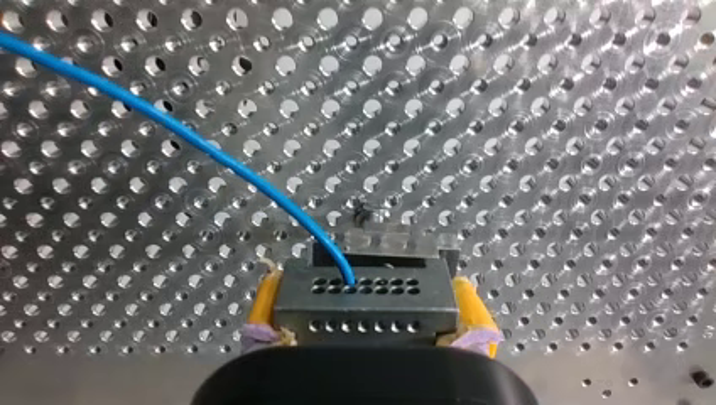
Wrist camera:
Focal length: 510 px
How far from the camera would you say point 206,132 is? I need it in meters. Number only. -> 0.251
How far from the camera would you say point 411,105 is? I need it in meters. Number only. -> 0.251
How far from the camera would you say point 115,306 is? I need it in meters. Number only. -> 0.294
